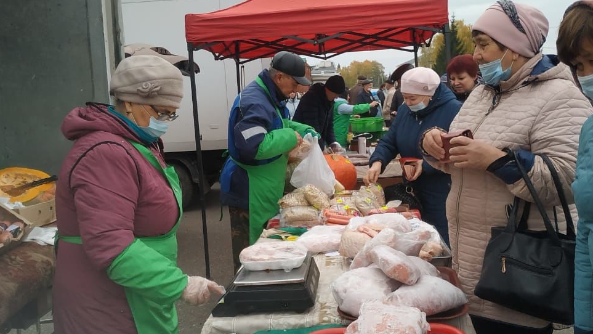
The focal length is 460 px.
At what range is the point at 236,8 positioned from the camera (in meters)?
5.20

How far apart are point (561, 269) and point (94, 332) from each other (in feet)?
6.06

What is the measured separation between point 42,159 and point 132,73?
212 centimetres

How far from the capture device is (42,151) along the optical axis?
351 centimetres

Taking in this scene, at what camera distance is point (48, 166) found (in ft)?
11.7

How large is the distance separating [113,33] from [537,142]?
2.66 m

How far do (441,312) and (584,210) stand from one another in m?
0.61

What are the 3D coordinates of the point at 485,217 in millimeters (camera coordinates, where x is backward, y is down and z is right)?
(-2054, 223, 841)

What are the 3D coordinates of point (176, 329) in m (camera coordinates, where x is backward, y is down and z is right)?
(-2.03, 0.72, -0.53)

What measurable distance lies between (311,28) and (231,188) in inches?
74.0

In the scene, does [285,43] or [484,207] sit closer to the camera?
[484,207]

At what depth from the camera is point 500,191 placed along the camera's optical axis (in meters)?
2.01

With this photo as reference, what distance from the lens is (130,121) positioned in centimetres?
188

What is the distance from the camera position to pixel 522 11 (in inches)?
77.6

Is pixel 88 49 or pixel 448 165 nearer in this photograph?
pixel 448 165

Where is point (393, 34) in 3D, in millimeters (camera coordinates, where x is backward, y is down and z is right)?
(-6852, -1959, 1433)

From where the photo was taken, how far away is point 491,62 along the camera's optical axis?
201 centimetres

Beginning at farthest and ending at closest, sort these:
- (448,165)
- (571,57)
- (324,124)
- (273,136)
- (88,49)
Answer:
(324,124) > (273,136) > (88,49) > (448,165) > (571,57)

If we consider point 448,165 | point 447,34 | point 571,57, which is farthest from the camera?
point 447,34

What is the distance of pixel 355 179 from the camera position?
466 cm

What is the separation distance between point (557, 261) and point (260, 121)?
251 cm

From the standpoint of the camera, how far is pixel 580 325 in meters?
1.68

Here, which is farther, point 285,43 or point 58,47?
point 285,43
